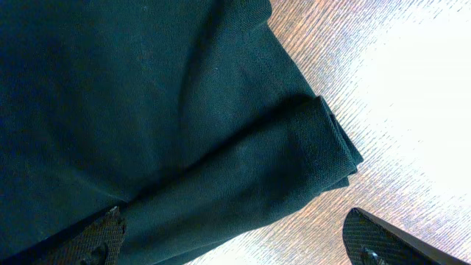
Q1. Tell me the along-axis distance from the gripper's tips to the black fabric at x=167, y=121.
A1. Approx. 3.8 inches

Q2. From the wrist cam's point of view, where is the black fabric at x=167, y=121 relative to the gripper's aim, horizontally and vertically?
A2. Left by 2.0 inches, then up by 0.1 inches

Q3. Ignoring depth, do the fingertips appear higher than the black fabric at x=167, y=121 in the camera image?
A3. No

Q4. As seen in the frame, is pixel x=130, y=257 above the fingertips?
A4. No

